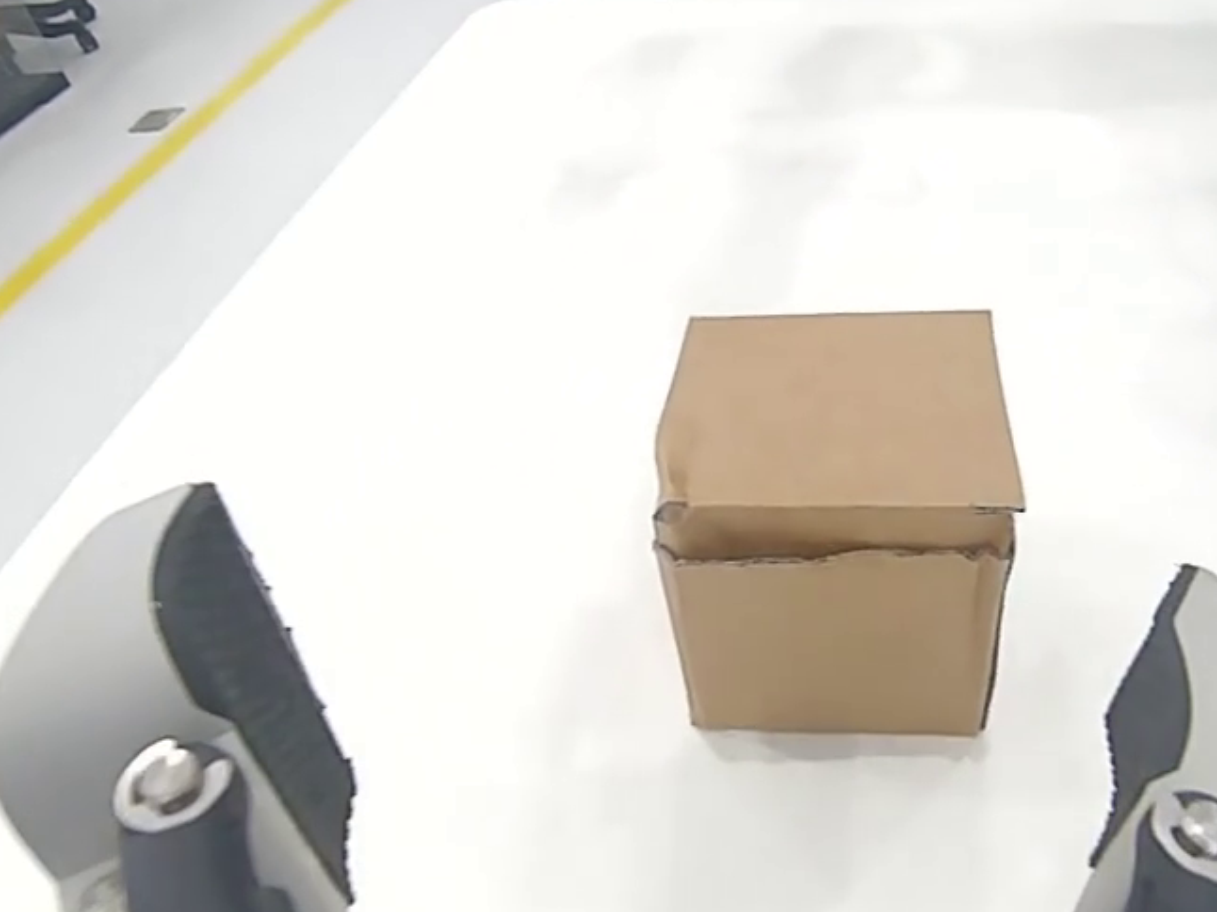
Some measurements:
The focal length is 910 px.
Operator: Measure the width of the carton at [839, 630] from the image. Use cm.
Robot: 7.6 cm
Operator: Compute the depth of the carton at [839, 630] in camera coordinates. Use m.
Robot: 0.217 m
